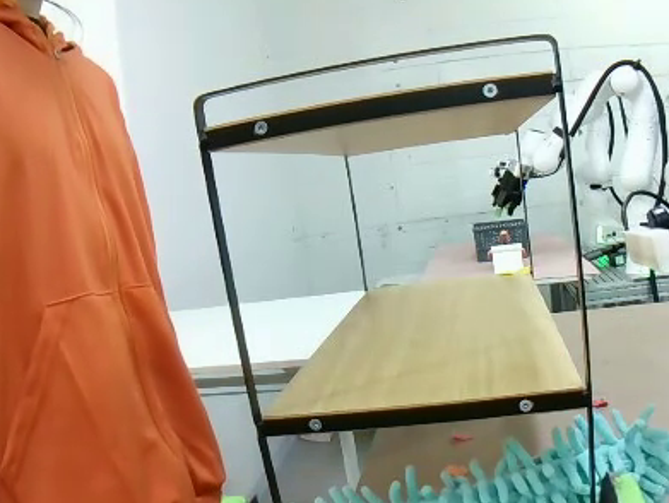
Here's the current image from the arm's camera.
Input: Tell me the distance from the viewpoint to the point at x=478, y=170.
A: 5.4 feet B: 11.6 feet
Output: B
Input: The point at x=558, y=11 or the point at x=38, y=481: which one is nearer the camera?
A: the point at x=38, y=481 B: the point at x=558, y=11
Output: A
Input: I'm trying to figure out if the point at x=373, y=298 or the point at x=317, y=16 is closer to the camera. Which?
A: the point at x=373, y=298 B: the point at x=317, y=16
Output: A
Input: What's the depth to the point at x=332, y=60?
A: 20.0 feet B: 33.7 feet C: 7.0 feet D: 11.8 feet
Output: D
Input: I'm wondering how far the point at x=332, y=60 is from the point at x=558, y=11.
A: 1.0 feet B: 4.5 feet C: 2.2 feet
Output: B
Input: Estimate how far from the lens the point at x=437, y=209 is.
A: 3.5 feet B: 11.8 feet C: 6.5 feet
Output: B
